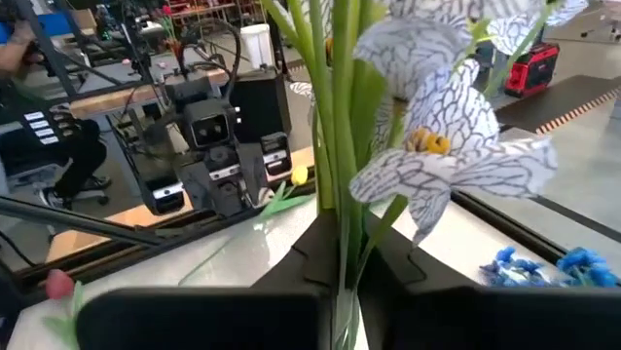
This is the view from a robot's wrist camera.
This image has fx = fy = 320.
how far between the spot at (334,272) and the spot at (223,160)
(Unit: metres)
Estimated: 0.366 m.

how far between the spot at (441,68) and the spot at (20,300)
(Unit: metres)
Estimated: 0.660 m.

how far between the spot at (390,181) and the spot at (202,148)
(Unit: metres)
Estimated: 0.365 m.

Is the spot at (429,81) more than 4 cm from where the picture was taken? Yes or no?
Yes.

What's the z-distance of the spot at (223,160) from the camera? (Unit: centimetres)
Depth: 41.0 cm.

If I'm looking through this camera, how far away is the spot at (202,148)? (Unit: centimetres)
It's roughly 39.8 cm from the lens.

